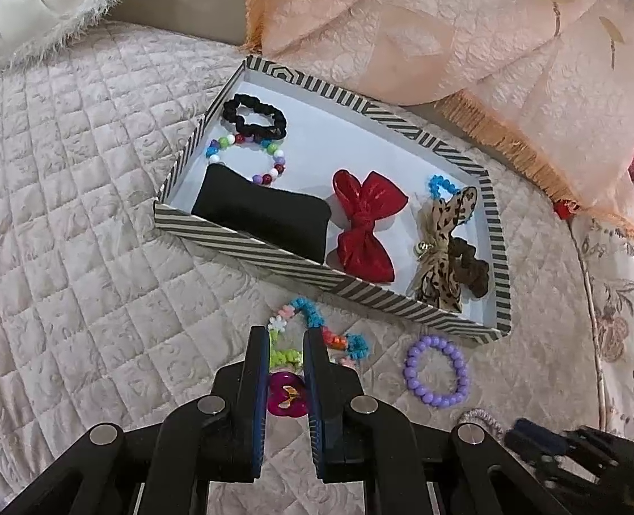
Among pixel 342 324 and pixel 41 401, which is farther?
pixel 342 324

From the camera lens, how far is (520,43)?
13.59 inches

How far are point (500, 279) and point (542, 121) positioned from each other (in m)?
0.307

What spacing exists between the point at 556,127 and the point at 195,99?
0.537 m

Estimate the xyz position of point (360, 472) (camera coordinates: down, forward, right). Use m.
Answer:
(0.047, 0.067, 0.011)

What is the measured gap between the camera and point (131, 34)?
0.360 m

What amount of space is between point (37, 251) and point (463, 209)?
1.264ft

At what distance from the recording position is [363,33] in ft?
1.273

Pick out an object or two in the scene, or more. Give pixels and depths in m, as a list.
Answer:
- quilted bedspread (5,282): 0.177 m
- striped tray (498,248): 0.359 m

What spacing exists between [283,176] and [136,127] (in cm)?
15.2

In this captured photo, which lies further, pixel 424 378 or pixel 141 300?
pixel 424 378

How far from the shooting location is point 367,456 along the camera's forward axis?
67mm

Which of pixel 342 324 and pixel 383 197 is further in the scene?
pixel 383 197

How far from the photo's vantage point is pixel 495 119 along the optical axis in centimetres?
44.7

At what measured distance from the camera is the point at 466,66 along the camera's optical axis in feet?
1.255

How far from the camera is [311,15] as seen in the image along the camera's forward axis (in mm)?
360

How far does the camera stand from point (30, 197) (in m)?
0.214

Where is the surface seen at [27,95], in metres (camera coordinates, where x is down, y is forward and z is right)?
(-0.177, 0.248, -0.305)
